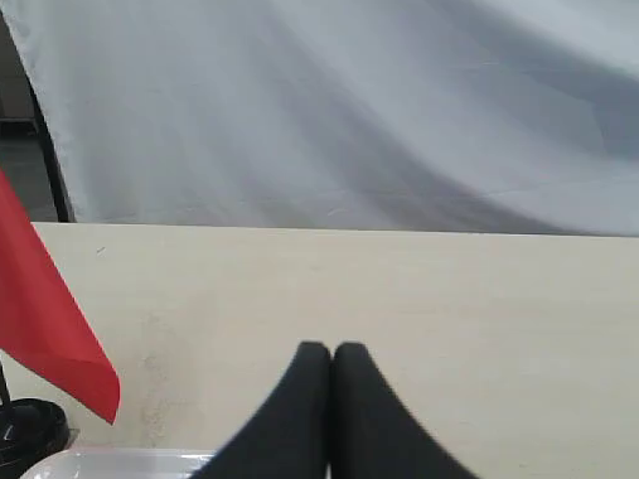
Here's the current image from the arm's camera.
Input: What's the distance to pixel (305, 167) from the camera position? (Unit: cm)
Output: 113.5 cm
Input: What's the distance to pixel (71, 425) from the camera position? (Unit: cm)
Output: 44.7 cm
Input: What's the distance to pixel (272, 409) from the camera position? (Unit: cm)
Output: 8.9 cm
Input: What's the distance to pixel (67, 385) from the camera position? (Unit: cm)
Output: 33.8 cm
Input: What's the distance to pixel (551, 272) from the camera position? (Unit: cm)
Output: 62.6 cm
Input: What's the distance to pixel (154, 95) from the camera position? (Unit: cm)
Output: 117.7 cm
